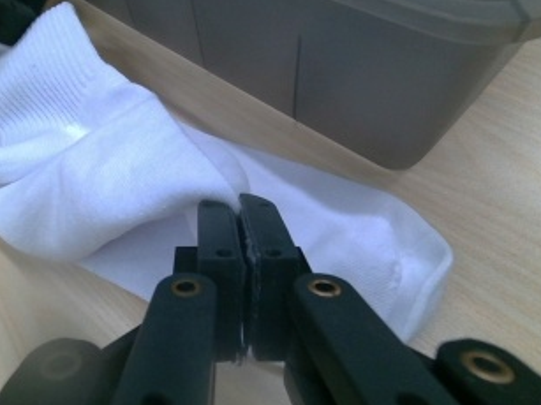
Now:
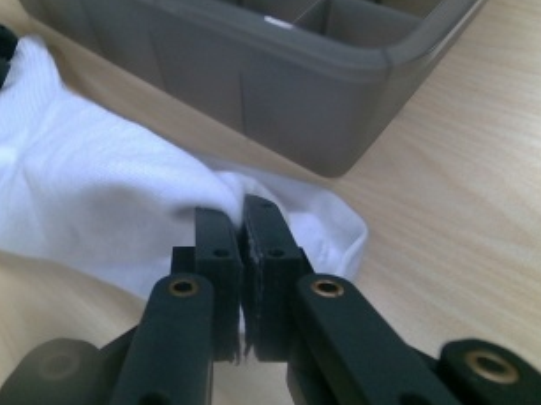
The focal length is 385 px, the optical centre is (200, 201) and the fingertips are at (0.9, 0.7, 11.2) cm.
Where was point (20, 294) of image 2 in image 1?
[32, 292]
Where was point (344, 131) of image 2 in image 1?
[428, 112]
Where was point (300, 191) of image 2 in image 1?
[344, 189]
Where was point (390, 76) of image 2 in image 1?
[521, 35]
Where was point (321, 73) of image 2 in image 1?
[416, 34]
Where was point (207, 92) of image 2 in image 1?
[253, 64]
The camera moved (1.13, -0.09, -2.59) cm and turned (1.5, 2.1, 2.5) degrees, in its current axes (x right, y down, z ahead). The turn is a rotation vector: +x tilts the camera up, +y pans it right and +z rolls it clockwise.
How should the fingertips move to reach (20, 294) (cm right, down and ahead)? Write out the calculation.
Match in image 1: (32, 292)
Lens distortion: small, but the shift is too small to rely on once the turn is undone
Depth by eye ≈ 17.8 cm
Right of the camera = (x − centre x) × depth / focal length = (20 − 200) × 17.8 / 385 = -8.3 cm
Down from the camera = (y − centre y) × depth / focal length = (294 − 201) × 17.8 / 385 = 4.3 cm
From the fingertips = (right, down, depth) − fingertips = (-8.3, 4.3, 17.8) − (0.9, 0.7, 11.2) = (-9.2, 3.6, 6.6) cm
If I closed now, would that point be between the fingertips? no
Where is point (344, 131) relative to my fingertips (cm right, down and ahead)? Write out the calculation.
Match in image 1: (428, 112)
Lens distortion: small
Corrected for the turn = (428, 112) rotated by (-1.5, -2.1, -2.5) degrees = (404, 115)
Disparity in x = 404 − 344 = 60 px
Pixels from centre = 404 − 200 = 204 px
Depth = (focal length × move right − pixels from centre × move ahead) / disparity = (385 × 1.13 − 204 × (-2.59)) / 60 = (435.05 − (-528.36)) / 60 = 963.41 / 60 = 16.1 cm
Right of the camera = (x − centre x) × depth / focal length = (344 − 200) × 16.1 / 385 = 6.0 cm
Down from the camera = (y − centre y) × depth / focal length = (131 − 201) × 16.1 / 385 = -2.9 cm
From the fingertips = (right, down, depth) − fingertips = (6.0, -2.9, 16.1) − (0.9, 0.7, 11.2) = (5.1, -3.6, 4.9) cm
If I closed now, would that point be between the fingertips? no
